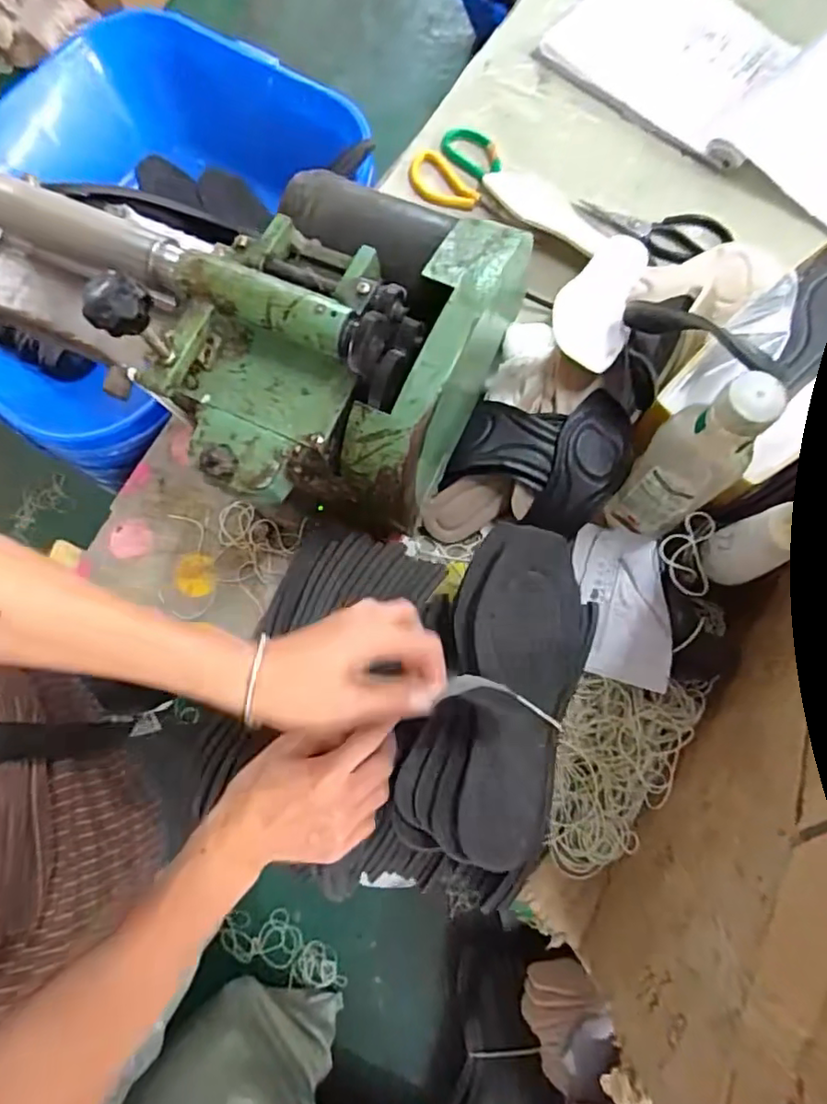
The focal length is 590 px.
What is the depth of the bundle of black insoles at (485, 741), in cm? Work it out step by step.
Edges: (534, 528), (448, 892)
Physical size ≈ 29.0 cm
Apparent size = √((534 − 448)² + (892 − 528)²) = 374 px
Distance from the camera = focal length × physical size ÷ apparent size = 590 × 29.0 ÷ 374 = 45.7 cm
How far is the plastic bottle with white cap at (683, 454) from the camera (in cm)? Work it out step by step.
Edges: (606, 524), (782, 385)
Physical size ≈ 18.3 cm
Apparent size = √((782 − 606)² + (524 − 385)²) = 224 px
Distance from the camera = focal length × physical size ÷ apparent size = 590 × 18.3 ÷ 224 = 48.2 cm
